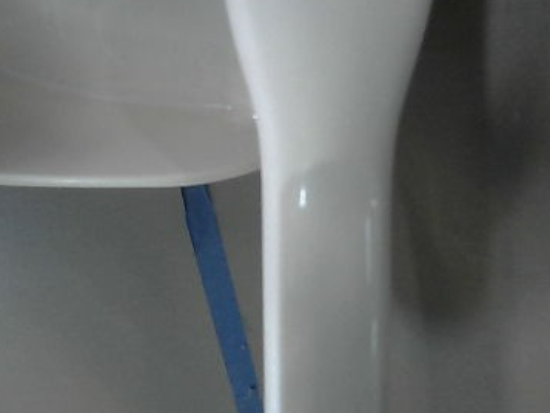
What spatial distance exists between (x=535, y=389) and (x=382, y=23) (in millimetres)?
122

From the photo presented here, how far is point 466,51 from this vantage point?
0.540 ft

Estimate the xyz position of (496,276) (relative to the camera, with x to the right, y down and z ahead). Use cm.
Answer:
(5.7, 1.8, 18.6)

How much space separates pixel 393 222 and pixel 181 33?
73 mm

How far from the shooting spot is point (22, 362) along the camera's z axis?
0.261 meters

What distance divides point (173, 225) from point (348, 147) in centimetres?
10.1

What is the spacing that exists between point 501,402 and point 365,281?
9.8 centimetres

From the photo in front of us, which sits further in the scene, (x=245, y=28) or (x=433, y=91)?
(x=433, y=91)

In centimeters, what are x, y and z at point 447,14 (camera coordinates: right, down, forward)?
(3.9, -4.3, 16.3)

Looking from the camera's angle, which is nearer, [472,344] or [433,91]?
[433,91]

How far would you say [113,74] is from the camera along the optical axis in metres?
0.193

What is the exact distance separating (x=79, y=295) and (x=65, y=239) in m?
0.021

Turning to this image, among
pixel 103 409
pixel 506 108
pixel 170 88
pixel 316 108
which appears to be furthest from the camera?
pixel 103 409

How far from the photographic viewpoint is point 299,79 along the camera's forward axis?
0.122 meters

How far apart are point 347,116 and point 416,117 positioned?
5.7 centimetres

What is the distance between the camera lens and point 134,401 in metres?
0.251

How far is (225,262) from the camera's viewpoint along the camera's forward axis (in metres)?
0.211

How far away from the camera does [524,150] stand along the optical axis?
170mm

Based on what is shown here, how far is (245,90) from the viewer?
0.592ft

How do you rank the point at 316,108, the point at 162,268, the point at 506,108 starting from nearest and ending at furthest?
the point at 316,108, the point at 506,108, the point at 162,268

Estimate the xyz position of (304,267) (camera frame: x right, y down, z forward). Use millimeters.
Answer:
(5, 11, 125)

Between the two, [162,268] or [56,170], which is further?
[162,268]

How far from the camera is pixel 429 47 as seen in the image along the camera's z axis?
0.167 meters
